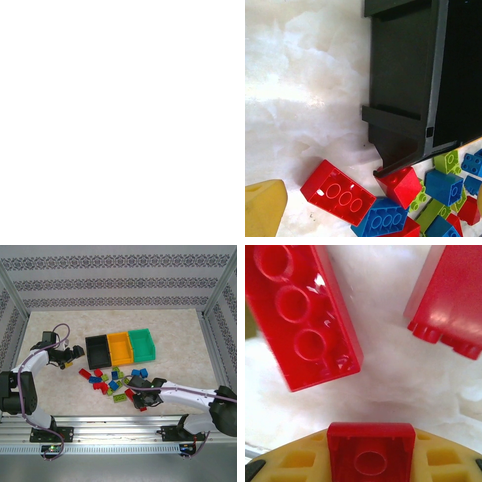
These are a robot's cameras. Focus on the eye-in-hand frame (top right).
[request] What is the distance that the fingertips are from the black container at (398,74)? [inches] Leave out the unit.
[reply] 3.5
